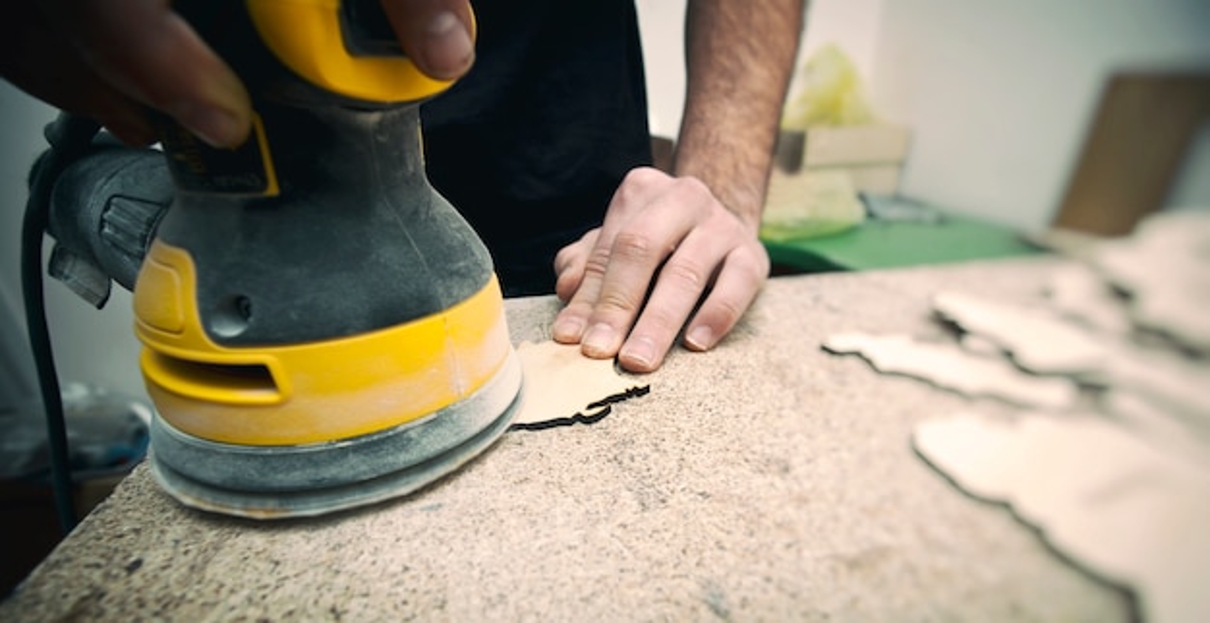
How wide do my fingers need to spread to hold the black power cord seen at (33, 233)?
~0.7 centimeters
Which one is deeper in the image, the black power cord seen at (33, 233) or the cardboard box seen at (847, 153)?
the cardboard box
